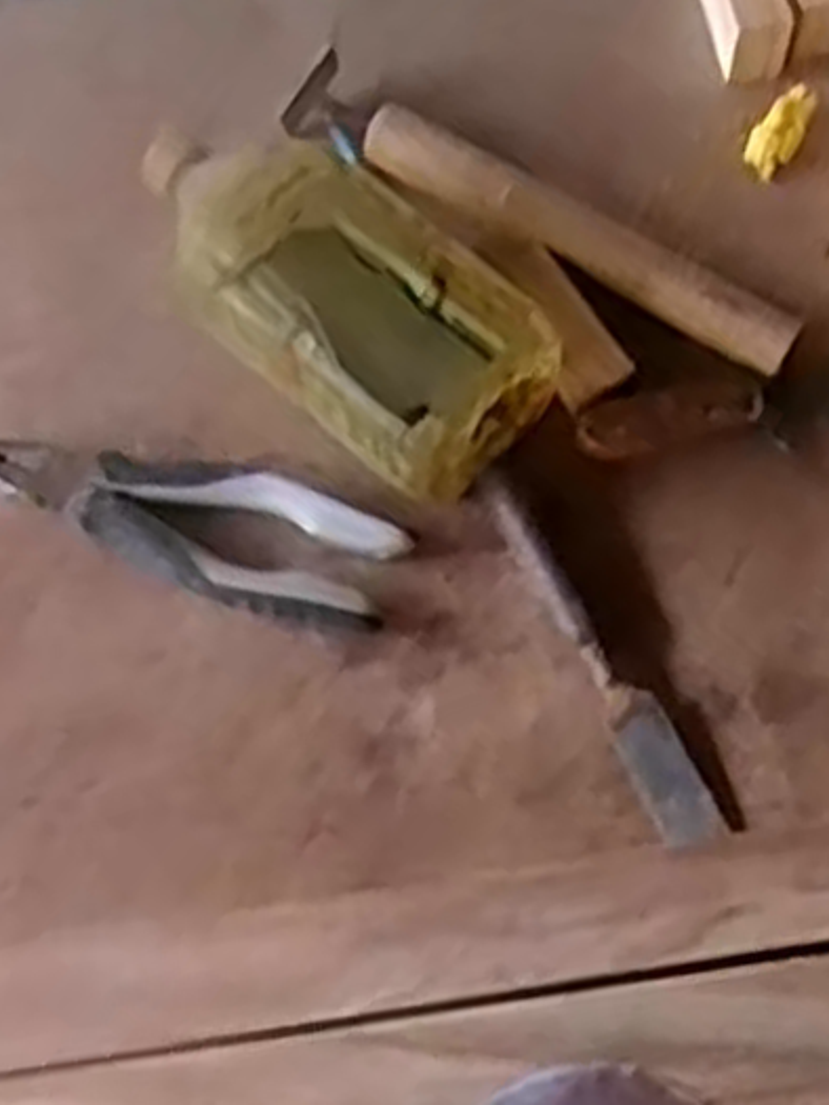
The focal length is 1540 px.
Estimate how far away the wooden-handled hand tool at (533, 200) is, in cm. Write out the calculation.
Edges: (300, 85), (783, 364)
Physical span across the line of sight ≈ 26.3 cm
Span in the image = √((783 - 300)² + (364 - 85)²) = 558 px
Distance = focal length × physical span / span in the image = 1540 × 26.3 / 558 = 72.6 cm
